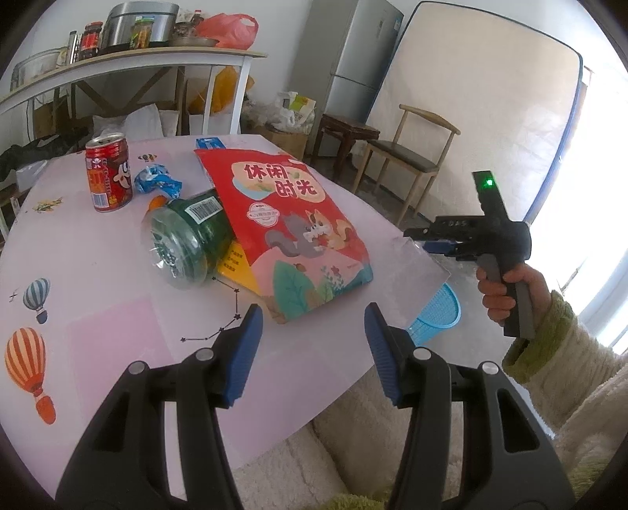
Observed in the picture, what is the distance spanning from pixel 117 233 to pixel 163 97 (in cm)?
183.7

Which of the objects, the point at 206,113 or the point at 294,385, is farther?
the point at 206,113

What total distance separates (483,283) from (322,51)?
2.088m

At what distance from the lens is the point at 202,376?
63mm

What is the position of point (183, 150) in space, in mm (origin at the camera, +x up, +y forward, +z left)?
(203, 412, 272)

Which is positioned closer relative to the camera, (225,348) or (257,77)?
(225,348)

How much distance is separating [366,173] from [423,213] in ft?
1.917

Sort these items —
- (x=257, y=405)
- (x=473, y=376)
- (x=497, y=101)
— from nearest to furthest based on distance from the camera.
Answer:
(x=473, y=376)
(x=257, y=405)
(x=497, y=101)

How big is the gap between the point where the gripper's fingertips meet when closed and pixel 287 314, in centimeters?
3.9

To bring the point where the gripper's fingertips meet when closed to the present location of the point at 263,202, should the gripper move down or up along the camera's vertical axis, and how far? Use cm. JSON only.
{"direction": "up", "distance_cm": 7.5}

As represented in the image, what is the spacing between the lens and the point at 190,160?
1.253 feet

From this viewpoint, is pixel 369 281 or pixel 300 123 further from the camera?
pixel 300 123

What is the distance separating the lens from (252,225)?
0.181m

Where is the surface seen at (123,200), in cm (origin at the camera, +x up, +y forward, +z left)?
(6.5, 23.6, 25.1)

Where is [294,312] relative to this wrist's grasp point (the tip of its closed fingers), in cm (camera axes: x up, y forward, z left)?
(-0.9, 3.5, 1.5)

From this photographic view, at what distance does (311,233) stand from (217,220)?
0.080 metres

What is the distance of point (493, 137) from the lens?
1099 mm

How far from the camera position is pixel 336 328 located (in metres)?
0.196

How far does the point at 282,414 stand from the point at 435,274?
0.257m

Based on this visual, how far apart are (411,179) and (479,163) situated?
1.736 ft

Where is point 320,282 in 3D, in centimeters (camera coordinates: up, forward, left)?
(-2.5, 18.5, -0.3)

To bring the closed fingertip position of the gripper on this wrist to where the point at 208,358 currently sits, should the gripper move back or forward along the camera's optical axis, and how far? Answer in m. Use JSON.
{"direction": "back", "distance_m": 0.059}

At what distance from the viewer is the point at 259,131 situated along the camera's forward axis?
4.853 feet

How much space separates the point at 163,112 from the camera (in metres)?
0.966

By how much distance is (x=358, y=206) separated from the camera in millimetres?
388

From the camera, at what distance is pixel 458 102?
1.201 metres

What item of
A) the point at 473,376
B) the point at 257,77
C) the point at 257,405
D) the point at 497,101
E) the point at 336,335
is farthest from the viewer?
the point at 257,77
